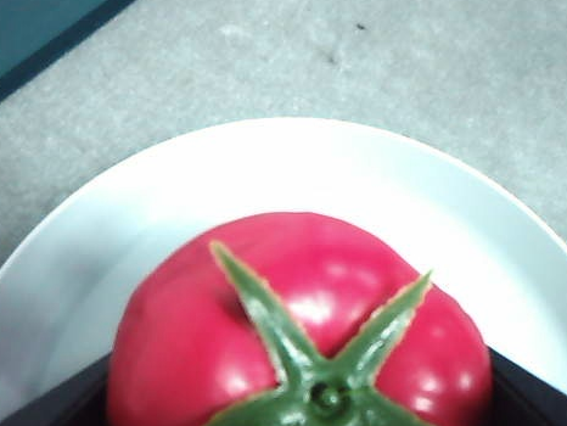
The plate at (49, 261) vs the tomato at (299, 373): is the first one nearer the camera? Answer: no
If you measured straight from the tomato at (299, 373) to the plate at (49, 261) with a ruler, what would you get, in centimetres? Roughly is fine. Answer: ~9 centimetres
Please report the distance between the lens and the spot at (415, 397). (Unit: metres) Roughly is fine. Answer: ~0.10 metres
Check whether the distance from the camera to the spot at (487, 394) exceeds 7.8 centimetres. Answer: yes
